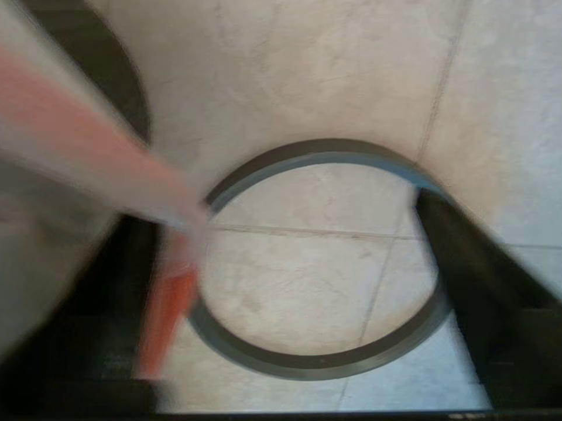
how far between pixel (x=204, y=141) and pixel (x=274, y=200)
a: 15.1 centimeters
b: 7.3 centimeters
b
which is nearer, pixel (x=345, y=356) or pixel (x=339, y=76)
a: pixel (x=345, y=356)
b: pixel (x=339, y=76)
b
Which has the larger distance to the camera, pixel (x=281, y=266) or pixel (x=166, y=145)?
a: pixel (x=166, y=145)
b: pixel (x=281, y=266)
b
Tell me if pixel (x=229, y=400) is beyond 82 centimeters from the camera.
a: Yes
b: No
b
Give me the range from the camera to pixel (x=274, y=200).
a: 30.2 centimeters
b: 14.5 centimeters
a
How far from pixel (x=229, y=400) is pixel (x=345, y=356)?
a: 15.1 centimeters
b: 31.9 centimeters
a
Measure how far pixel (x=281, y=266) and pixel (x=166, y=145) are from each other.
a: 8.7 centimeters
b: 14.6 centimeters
b
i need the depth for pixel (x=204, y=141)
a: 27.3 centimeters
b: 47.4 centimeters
a
